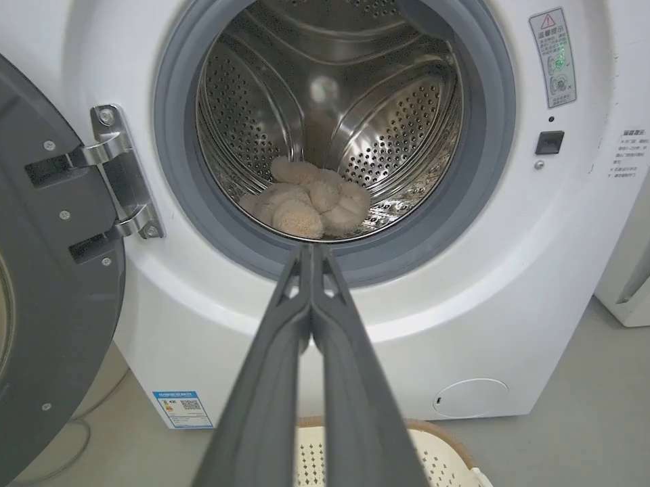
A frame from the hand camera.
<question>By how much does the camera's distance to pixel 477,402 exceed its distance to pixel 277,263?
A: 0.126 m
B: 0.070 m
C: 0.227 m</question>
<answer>A</answer>
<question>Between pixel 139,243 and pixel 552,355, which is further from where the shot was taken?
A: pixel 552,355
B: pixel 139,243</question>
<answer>A</answer>
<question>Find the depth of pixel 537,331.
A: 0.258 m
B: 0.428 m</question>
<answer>B</answer>
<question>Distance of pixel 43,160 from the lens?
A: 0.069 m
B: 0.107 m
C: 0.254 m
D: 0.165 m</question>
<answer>C</answer>
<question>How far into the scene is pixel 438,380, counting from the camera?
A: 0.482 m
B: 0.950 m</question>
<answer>A</answer>
